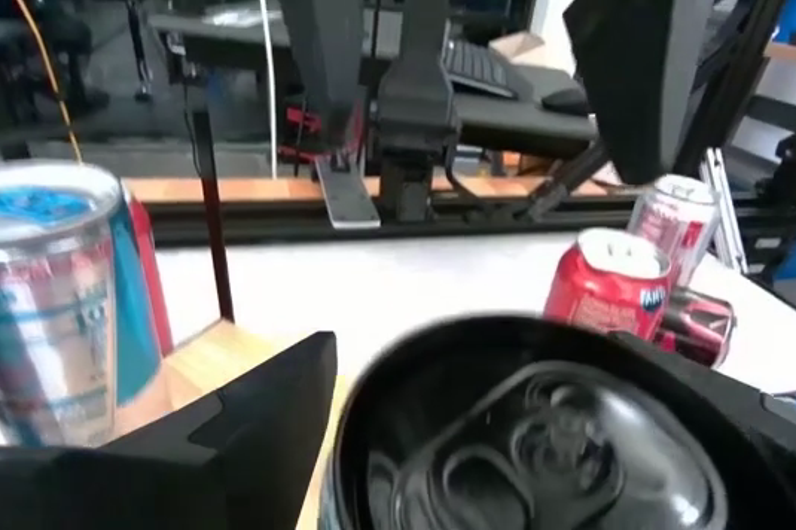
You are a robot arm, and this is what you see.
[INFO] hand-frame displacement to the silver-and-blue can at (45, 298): left: 0.115 m, then up: 0.002 m, then forward: 0.025 m
